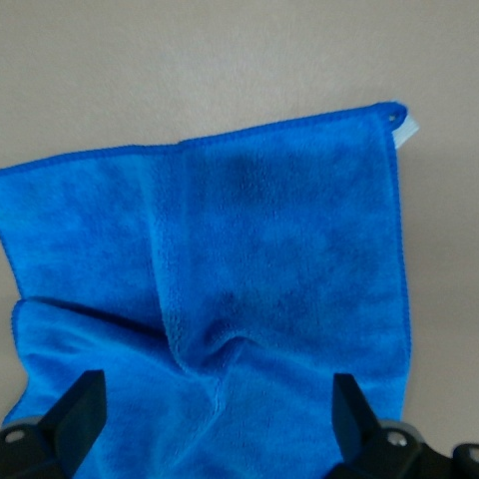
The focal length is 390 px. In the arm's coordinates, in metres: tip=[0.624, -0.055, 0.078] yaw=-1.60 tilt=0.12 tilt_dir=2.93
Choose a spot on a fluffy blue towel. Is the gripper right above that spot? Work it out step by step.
Fluffy blue towel: pixel (222, 271)
Spot straight below the gripper: (232, 306)
Gap right in the picture ≈ -0.006 m
Gap up in the picture ≈ 0.023 m
Picture right, in the arm's axes = (cos(yaw), sin(yaw)) = (cos(-1.60), sin(-1.60)) = (-0.029, -1.000)
Picture up, in the arm's axes = (-sin(yaw), cos(yaw)) = (1.000, -0.029)
Move = gap right × picture right + gap up × picture up = -0.006 × (-0.029, -1.000) + 0.023 × (1.000, -0.029) = (0.023, 0.005) m
Goal = tip + move = (0.624, -0.055) + (0.023, 0.005) = (0.647, -0.050) m
Distance to move = √(0.023² + 0.005²) = 0.024 m
Lined up (within 0.02 m)? 0.024 ≥ 0.02, so no
